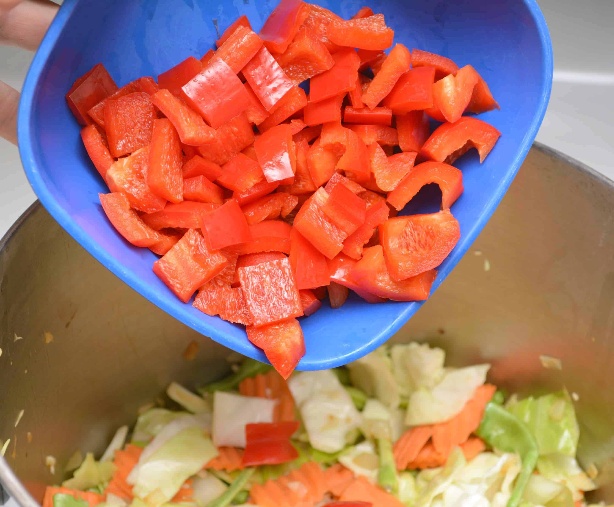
Query: Does the glossy red pepper slice at (417, 243) stretch wider than 0.4 in?
Result: Yes
Query: Quick question, how long is the white cabbage piece at (445, 396) (inches)?
Result: 1.8 in
Query: The chopped cabbage at (324, 409) less wide than 2 in?
Result: Yes
Query: will need to grip the chopped red bell pepper at (383, 281), how wide is it
Use inches.
Result: 0.6 in
Query: Estimate the true distance between the white cabbage piece at (445, 396) and the chopped red bell pepper at (383, 281). Use inches.
Result: 5.1 in
Query: Which would the camera see as farther away: the white cabbage piece at (445, 396) or the glossy red pepper slice at (417, 243)?
Result: The white cabbage piece
